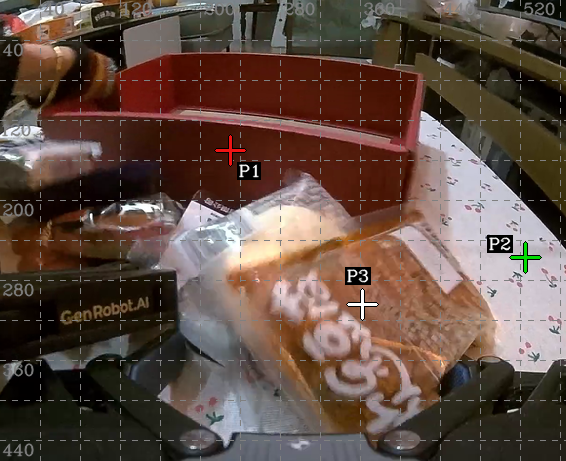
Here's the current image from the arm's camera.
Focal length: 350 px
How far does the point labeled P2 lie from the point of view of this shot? 191 millimeters.
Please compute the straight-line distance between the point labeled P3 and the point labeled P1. 111 millimeters.
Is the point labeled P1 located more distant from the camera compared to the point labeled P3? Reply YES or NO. YES.
